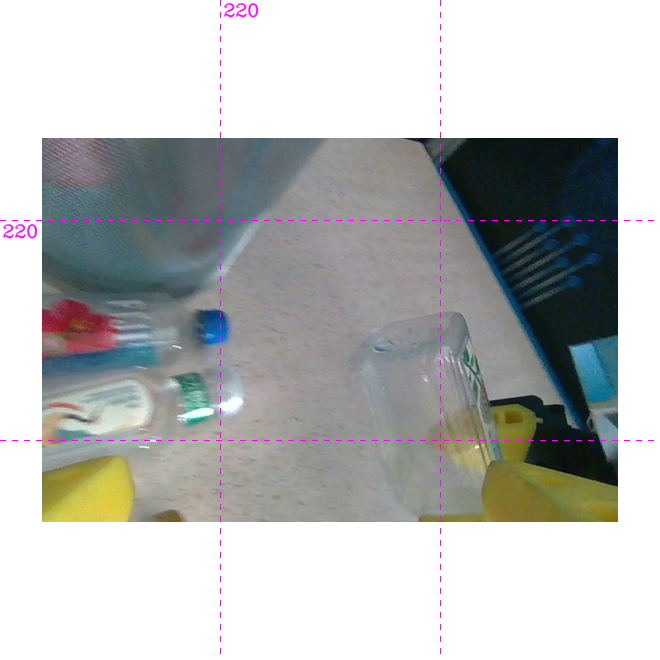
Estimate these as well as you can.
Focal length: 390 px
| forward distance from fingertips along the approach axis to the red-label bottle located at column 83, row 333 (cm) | 15.8 |
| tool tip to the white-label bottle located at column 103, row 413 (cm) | 19.1 |
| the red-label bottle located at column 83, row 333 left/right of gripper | left |
